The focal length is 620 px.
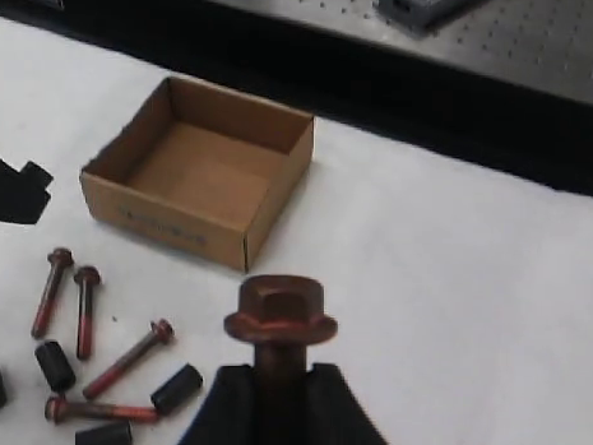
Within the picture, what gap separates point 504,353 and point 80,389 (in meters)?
0.31

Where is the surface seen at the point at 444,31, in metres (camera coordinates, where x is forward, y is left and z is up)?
(0.640, -0.150, 0.194)

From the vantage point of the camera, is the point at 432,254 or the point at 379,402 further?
the point at 432,254

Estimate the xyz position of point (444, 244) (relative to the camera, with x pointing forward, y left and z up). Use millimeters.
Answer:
(535, -125, -18)

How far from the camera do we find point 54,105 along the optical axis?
0.63 metres

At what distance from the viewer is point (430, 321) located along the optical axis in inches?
19.15

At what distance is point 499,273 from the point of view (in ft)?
1.70

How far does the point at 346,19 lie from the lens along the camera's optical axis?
648 mm

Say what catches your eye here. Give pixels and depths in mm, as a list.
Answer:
- cardboard box (167, 225): 497 mm

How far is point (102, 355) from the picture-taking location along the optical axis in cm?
45.6

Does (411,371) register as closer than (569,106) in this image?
Yes

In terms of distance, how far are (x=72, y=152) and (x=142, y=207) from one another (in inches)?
5.42

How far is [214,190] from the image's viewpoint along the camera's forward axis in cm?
56.0

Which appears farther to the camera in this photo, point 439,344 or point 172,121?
point 172,121

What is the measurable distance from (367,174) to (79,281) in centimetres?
27.1

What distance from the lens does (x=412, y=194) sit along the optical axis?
22.40 inches

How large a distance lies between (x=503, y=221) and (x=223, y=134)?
26.8 centimetres

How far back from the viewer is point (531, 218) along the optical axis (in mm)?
556
